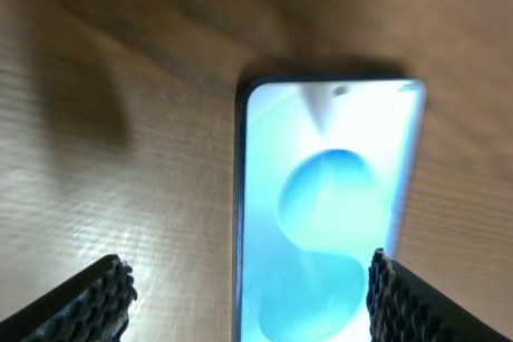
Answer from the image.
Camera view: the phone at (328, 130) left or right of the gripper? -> right
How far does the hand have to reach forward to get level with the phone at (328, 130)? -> 5.6cm
